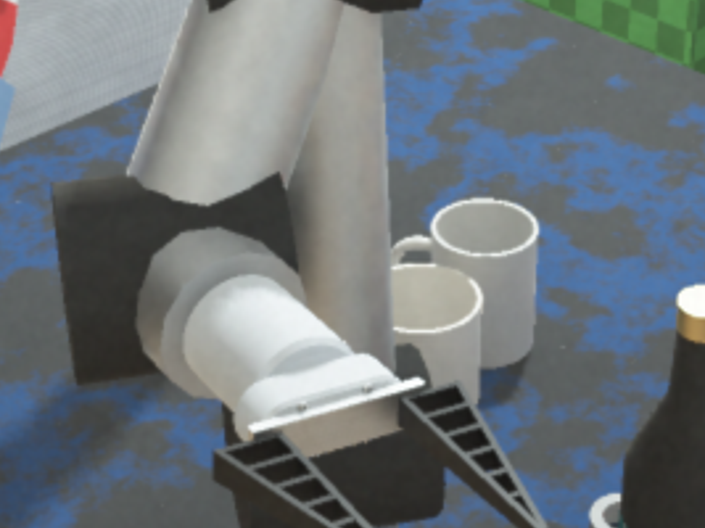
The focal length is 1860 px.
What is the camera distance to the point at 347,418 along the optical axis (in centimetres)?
85.6

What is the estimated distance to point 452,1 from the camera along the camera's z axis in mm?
2035

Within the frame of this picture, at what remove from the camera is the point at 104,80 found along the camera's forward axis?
1.829 metres

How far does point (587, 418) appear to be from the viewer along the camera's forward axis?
1.420 meters

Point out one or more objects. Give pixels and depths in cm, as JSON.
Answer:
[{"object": "mug", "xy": [489, 273], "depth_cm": 142.5}]

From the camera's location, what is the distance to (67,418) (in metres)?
1.434

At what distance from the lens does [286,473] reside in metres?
0.823

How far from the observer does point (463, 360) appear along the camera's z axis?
4.565 ft
